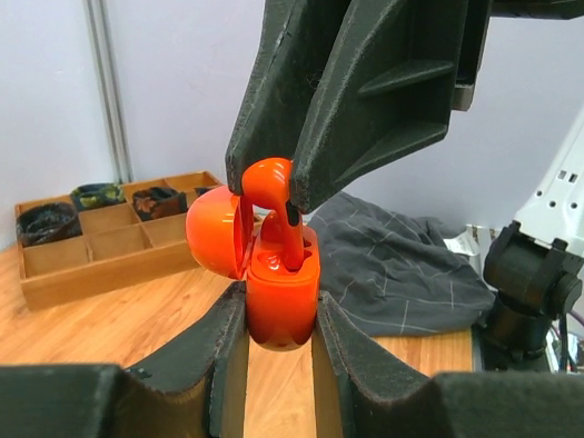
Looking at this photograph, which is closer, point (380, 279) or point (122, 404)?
point (122, 404)

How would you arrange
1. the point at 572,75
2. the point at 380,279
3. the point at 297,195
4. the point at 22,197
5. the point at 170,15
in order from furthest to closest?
the point at 170,15
the point at 22,197
the point at 572,75
the point at 380,279
the point at 297,195

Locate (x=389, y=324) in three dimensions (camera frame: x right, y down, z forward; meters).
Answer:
(0.121, 0.130, 0.533)

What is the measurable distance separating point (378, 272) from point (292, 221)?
19.11 inches

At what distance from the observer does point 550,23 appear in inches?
24.96

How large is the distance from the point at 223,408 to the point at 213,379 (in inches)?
0.42

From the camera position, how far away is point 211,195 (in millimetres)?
120

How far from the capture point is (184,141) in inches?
35.42

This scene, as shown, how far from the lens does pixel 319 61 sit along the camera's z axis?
14.4 centimetres

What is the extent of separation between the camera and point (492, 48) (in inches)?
26.32

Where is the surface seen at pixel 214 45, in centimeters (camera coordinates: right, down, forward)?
(-14.1, -31.3, 79.5)

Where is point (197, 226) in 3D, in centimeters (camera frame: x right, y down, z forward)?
(-2.5, 0.2, 11.6)

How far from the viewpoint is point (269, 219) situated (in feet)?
0.399

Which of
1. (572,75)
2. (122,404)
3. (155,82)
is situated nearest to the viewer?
(122,404)

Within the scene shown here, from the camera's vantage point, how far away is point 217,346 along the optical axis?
9.0 cm

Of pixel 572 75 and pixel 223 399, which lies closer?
pixel 223 399

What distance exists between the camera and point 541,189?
44.3cm

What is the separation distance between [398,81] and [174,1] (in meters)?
0.777

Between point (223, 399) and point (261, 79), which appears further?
point (261, 79)

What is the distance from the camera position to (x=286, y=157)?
13.7 cm

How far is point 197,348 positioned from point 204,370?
1.3 cm

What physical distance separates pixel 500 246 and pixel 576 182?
0.303 feet

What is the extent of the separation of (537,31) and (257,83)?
674mm
